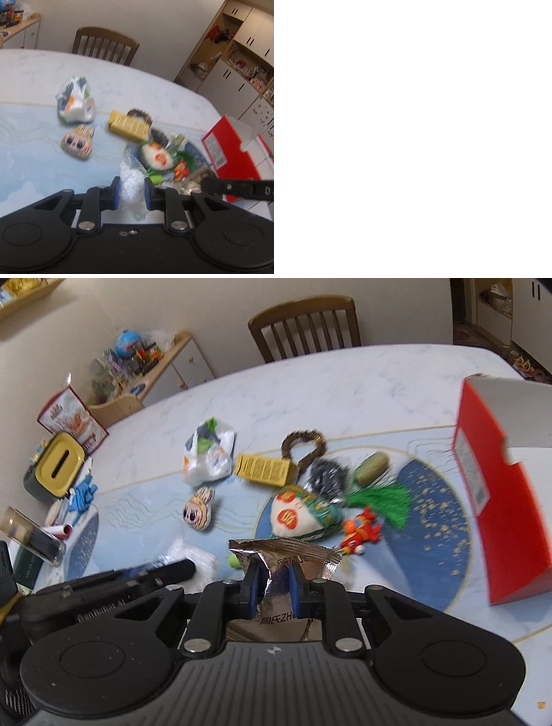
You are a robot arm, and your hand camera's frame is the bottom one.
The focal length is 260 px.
Prompt: Between pixel (347,311) and pixel (383,541), which is further from where the shot was taken? Reply in plain English.
Response: That would be pixel (347,311).

Prompt: Camera-to-pixel (109,535) range? Reply in plain English.
Response: Around 40.5 cm.

Prompt: How far does pixel (344,483) lie from the point of view of this shot? Reply in plain English.
Response: I'd say 28.2 cm.

